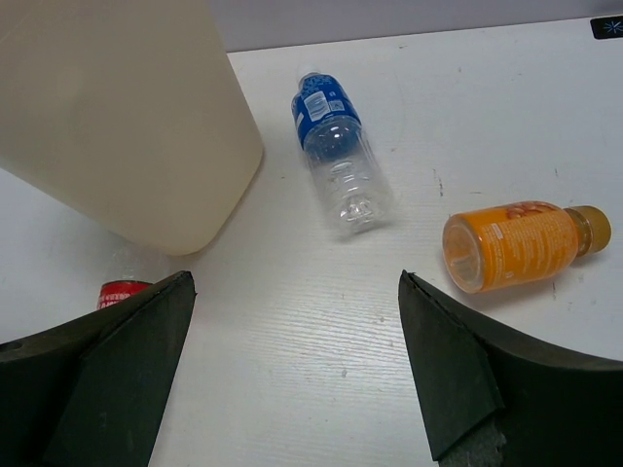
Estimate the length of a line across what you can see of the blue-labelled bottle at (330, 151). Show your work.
Actual size: about 6.5 cm
Edge pixels: (308, 162), (365, 136)
Apparent size = sqrt((365 - 308)^2 + (162 - 136)^2) = 63 px
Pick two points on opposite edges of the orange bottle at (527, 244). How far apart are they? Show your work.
Actual size: about 5.9 cm
Edge pixels: (520, 202), (534, 280)
Apparent size = sqrt((534 - 520)^2 + (280 - 202)^2) = 79 px
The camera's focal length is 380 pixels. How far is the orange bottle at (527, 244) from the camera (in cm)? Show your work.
Depth = focal length * actual size / apparent size = 380 * 5.9 / 79 = 28.4 cm
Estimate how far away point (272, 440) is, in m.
0.311
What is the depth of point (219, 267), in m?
0.392
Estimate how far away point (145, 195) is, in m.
0.303
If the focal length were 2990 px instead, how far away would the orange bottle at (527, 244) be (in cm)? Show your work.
Depth = focal length * actual size / apparent size = 2990 * 5.9 / 79 = 223.3 cm
